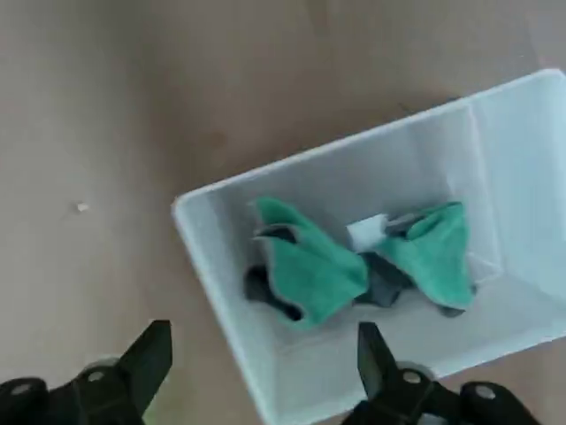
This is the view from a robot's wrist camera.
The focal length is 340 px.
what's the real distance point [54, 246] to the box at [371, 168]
34.7 cm
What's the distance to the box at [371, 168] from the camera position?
36.7 cm
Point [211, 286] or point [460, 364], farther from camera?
point [460, 364]
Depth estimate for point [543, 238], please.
33.3 cm
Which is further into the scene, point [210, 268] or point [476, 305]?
point [476, 305]
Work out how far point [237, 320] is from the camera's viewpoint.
31.4 cm
